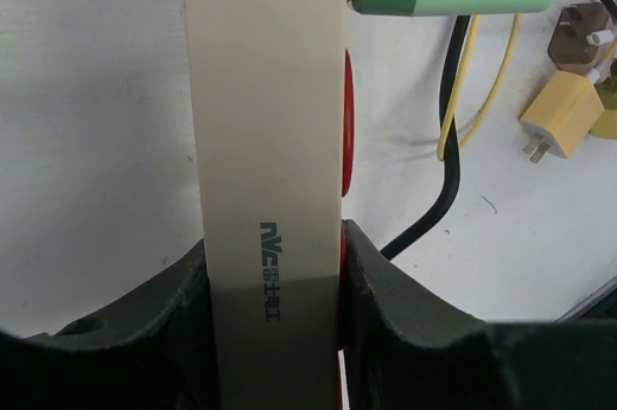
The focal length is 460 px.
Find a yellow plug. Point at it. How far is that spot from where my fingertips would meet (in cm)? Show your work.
Where the fingertips would meet: pixel (289, 224), depth ≈ 14.8 cm
Yellow plug: pixel (566, 108), depth ≈ 29.1 cm
Ahead = object depth - fingertip depth = 29.1 - 14.8 = 14.3 cm
Right of the fingertips ≈ 16.7 cm
Down from the fingertips ≈ -5.0 cm
Straight-line distance = sqrt(ahead^2 + right^2 + down^2) = sqrt(14.3^2 + 16.7^2 + (-5.0)^2) = 22.5 cm
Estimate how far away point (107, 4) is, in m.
0.15
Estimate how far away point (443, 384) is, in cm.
4.7
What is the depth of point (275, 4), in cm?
7.8
